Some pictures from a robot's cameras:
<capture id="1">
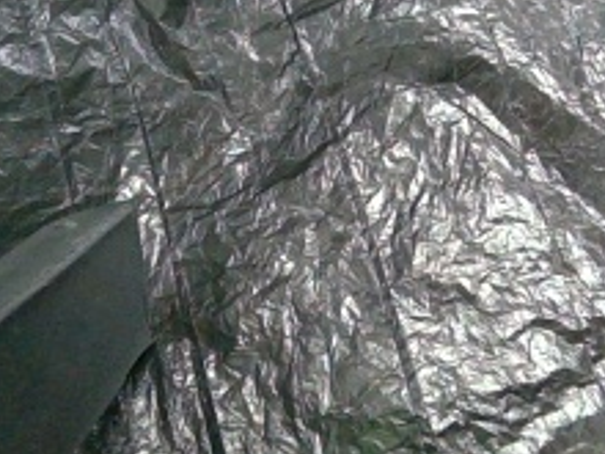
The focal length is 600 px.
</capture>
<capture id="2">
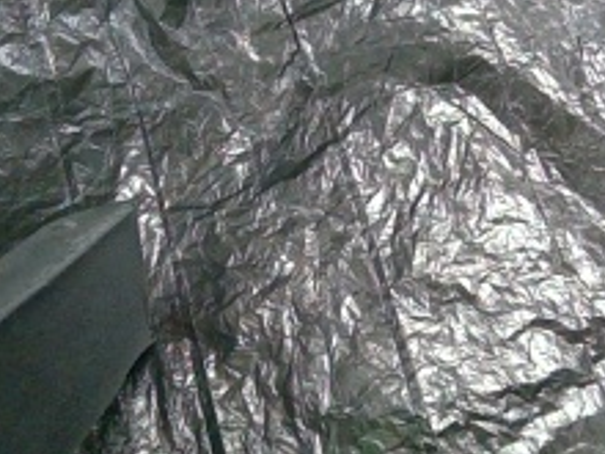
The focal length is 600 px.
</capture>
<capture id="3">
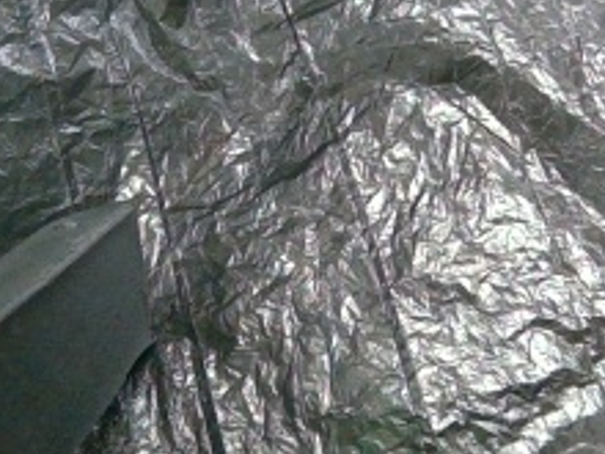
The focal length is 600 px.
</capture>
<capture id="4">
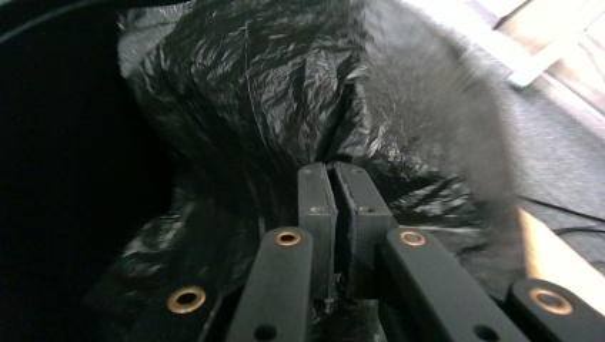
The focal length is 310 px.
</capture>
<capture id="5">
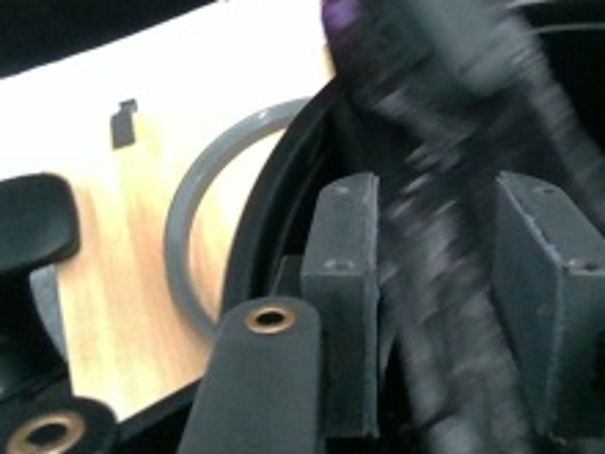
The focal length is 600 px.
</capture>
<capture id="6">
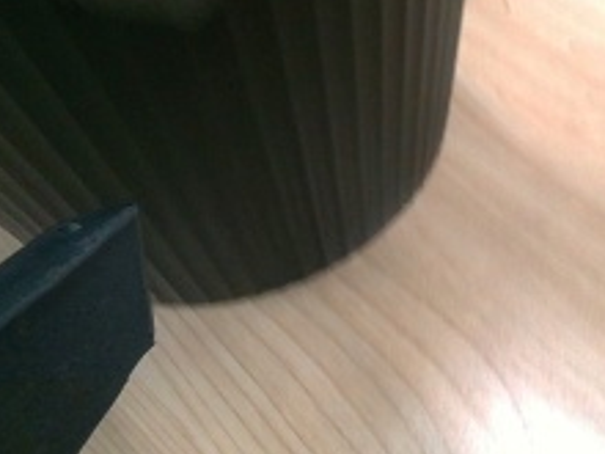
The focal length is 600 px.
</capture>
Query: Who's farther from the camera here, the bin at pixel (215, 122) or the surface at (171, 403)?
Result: the surface at (171, 403)
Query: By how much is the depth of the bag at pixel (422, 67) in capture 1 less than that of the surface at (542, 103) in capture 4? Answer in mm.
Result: 1213 mm
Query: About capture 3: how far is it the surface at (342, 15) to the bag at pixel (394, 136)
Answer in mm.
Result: 35 mm
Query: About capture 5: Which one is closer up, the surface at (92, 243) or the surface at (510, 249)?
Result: the surface at (510, 249)
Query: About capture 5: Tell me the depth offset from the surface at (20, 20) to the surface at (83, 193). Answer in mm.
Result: -619 mm
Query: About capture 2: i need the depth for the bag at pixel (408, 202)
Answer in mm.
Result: 115 mm
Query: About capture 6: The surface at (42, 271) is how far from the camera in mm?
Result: 72 mm
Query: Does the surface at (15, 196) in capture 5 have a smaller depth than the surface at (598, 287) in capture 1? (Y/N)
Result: N
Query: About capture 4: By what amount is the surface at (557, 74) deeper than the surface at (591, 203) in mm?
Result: 244 mm
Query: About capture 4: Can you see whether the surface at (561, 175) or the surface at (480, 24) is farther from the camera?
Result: the surface at (480, 24)
